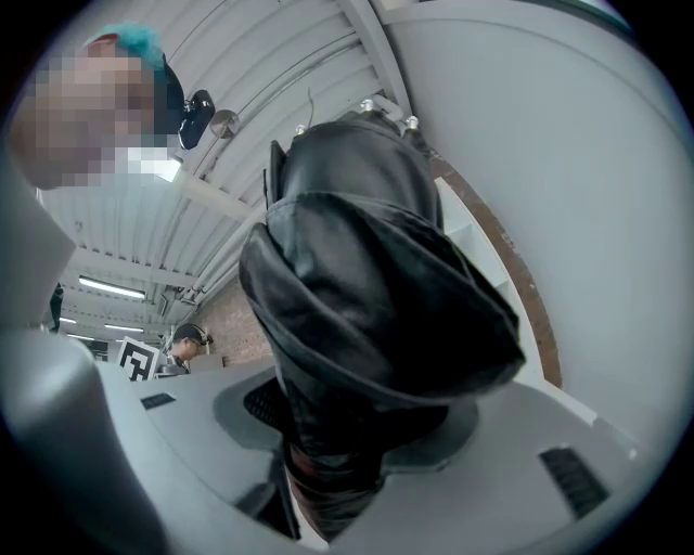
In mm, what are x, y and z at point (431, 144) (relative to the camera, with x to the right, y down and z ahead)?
(745, -1169, 1139)

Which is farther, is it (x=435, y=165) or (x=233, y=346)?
(x=233, y=346)

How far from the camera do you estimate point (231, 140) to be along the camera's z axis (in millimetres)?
973

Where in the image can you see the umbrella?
(369, 315)

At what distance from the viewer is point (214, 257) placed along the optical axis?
161.6cm

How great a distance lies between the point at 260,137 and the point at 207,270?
1695 millimetres

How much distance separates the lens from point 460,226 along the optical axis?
692mm

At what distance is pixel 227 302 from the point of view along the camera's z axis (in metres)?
2.09

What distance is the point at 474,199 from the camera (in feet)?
3.09

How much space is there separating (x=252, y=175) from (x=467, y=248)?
1932mm

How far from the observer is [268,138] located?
109.2 cm

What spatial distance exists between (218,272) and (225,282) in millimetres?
433

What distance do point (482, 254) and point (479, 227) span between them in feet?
0.46

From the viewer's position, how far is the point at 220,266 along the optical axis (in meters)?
1.80

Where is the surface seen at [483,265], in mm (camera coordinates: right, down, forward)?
(717, -53, 722)

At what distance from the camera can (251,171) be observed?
130.5 centimetres

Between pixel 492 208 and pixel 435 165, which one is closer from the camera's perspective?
pixel 492 208
